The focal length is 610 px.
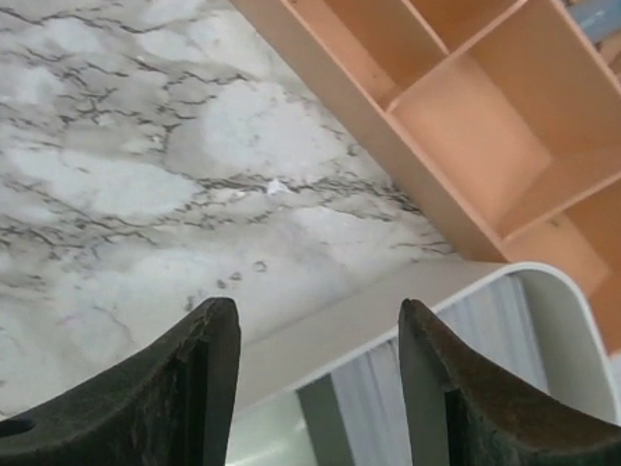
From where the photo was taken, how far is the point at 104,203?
26.1 cm

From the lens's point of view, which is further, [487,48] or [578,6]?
[578,6]

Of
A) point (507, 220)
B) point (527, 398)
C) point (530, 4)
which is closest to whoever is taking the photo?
point (527, 398)

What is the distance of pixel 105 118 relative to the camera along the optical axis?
261mm

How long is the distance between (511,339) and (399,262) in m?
0.070

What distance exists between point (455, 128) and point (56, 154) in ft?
0.574

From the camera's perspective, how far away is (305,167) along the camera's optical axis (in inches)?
11.25

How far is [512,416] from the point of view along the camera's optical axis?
75mm

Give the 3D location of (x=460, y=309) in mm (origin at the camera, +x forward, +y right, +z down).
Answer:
(244, 61, 31)

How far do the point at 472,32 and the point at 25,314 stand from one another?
0.697 ft

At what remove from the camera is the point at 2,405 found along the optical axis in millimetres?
250

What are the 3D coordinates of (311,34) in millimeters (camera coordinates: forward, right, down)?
(244, 1, -80)

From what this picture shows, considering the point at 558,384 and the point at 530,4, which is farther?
the point at 558,384

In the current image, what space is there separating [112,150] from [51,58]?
44mm

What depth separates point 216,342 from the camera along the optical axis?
0.122m

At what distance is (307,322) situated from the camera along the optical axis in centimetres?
27.8

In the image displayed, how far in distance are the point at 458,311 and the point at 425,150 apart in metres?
0.077

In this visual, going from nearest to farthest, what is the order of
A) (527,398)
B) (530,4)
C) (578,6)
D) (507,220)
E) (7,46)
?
(527,398)
(530,4)
(7,46)
(507,220)
(578,6)

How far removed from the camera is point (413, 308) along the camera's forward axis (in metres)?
0.133

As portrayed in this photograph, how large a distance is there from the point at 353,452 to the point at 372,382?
0.090 ft

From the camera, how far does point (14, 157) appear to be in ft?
0.823

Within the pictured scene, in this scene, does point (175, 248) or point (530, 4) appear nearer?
point (530, 4)

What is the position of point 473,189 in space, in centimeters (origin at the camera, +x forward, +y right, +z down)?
(28.2, 7.7, -2.0)
